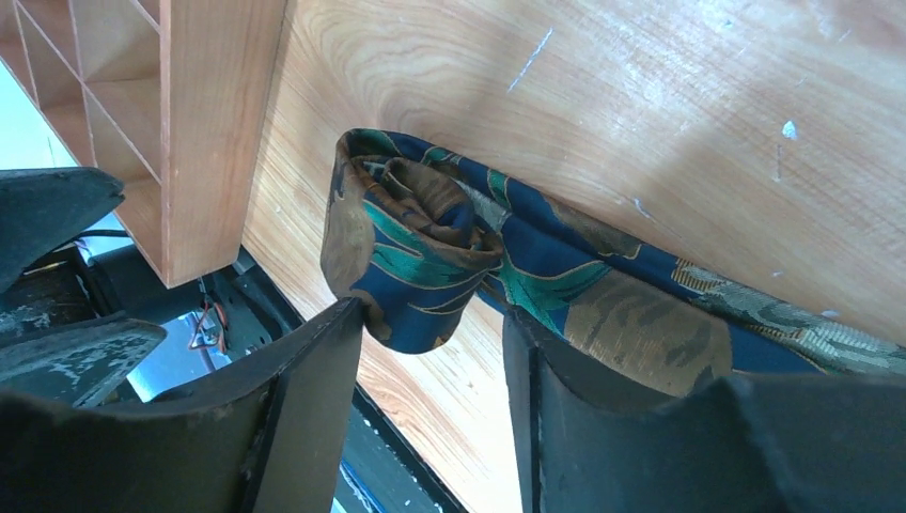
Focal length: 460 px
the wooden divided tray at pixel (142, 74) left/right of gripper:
left
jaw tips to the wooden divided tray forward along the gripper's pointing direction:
171 mm
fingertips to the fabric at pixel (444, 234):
27 mm
